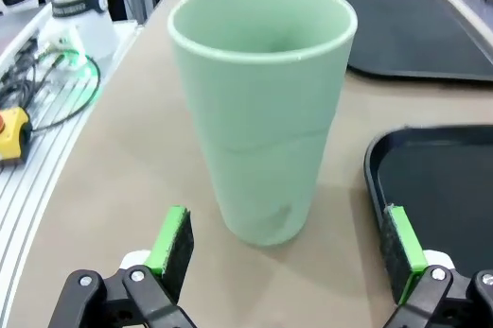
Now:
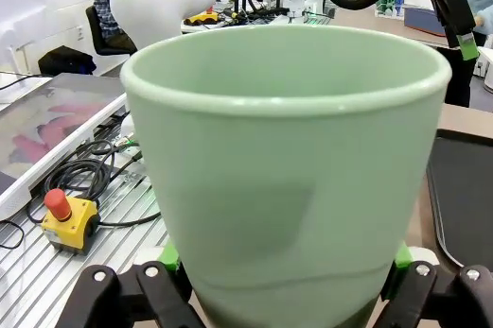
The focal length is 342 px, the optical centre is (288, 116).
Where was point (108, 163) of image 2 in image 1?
[30, 77]
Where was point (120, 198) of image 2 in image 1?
[48, 106]
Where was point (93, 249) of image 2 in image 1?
[30, 155]
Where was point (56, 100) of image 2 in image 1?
out of view
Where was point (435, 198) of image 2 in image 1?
hidden
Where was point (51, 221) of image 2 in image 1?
out of view
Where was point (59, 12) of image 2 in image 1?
out of view
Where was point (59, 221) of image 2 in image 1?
out of view
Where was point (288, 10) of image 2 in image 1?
out of view
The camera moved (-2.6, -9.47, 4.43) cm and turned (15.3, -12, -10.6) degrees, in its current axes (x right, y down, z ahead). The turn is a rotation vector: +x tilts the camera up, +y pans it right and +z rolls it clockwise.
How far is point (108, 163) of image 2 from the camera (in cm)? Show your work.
Match in image 1: (30, 77)
Lens distortion: too large to triangulate
Depth by eye ≈ 63.5 cm
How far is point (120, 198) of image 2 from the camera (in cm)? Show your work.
Match in image 1: (48, 106)
Lens distortion: too large to triangulate
Depth by eye ≈ 58.5 cm
